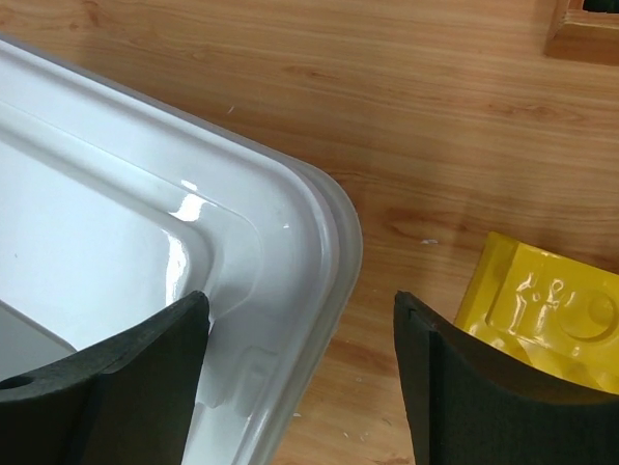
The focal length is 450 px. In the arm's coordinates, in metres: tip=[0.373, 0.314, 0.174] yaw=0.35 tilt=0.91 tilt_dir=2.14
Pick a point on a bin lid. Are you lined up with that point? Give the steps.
Bin lid: at (79, 202)
Going straight down, the gripper lands at: (300, 302)
Offset right in the image ≈ -0.078 m
Offset up in the image ≈ 0.035 m
Image right, in the arm's axes = (cos(yaw), sin(yaw)) = (cos(0.35), sin(0.35)) = (0.939, 0.343)
Image up, in the arm's axes = (-sin(yaw), cos(yaw)) = (-0.343, 0.939)
Move = offset right * image right + offset up * image up = -0.078 * (0.939, 0.343) + 0.035 * (-0.343, 0.939) = (-0.085, 0.006) m
Goal = tip + move = (0.373, 0.314) + (-0.085, 0.006) = (0.288, 0.320) m
Length of the move = sqrt((-0.085)^2 + 0.006^2) = 0.085 m
Lined up (within 0.02 m)? 0.085 >= 0.02, so no
